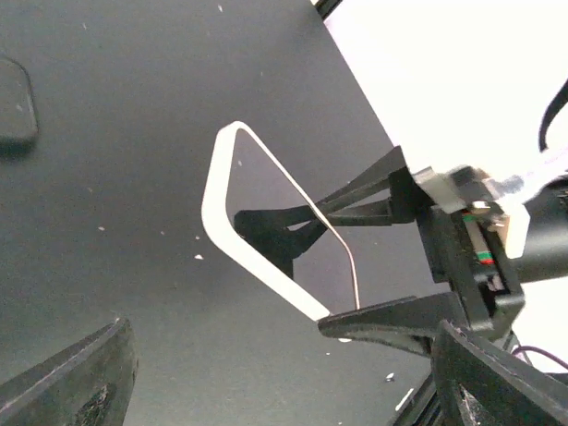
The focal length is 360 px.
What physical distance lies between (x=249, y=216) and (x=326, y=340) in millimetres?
232

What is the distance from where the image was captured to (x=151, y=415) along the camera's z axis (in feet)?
0.753

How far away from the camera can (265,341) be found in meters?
0.312

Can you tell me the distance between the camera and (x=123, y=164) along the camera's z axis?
0.299 meters

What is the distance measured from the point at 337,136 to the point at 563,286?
18.48 inches

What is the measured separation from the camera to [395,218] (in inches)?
10.04

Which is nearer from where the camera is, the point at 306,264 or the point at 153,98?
the point at 306,264

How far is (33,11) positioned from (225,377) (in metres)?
0.344

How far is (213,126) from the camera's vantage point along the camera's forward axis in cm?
39.1

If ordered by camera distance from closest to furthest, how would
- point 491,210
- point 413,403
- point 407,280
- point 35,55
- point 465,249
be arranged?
1. point 491,210
2. point 465,249
3. point 35,55
4. point 413,403
5. point 407,280

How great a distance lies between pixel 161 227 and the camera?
0.970ft

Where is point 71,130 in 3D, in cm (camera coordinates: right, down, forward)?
(-16.7, -6.4, 28.2)

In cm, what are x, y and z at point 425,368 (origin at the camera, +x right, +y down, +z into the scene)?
(17.6, 19.3, 44.7)

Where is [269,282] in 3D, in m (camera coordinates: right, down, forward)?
(-0.007, 0.033, 0.174)

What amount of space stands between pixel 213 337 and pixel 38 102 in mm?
226

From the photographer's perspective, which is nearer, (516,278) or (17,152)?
(516,278)

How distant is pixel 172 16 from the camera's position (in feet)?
1.411

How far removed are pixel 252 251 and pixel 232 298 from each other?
15.9 centimetres

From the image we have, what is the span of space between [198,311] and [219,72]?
0.293 m

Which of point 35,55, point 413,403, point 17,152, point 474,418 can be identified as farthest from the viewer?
point 413,403

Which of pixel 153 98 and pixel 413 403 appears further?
pixel 413 403

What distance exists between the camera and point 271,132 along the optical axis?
0.457m

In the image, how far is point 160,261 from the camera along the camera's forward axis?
28.2cm
